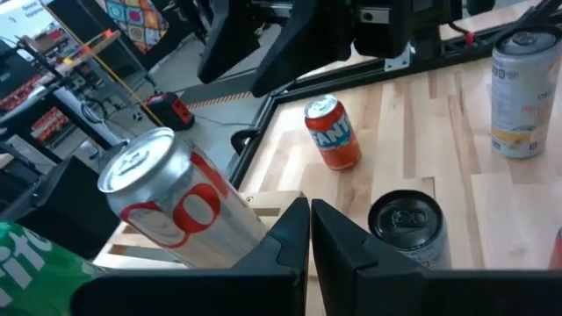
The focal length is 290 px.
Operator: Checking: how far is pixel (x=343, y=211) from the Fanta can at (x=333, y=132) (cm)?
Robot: About 12.2 cm
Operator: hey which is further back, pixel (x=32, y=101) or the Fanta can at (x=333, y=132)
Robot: Pixel (x=32, y=101)
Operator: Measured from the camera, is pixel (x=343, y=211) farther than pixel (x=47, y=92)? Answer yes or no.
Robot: No
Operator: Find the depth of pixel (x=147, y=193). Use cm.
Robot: About 16.0 cm
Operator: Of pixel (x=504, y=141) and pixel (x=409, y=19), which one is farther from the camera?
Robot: Pixel (x=504, y=141)
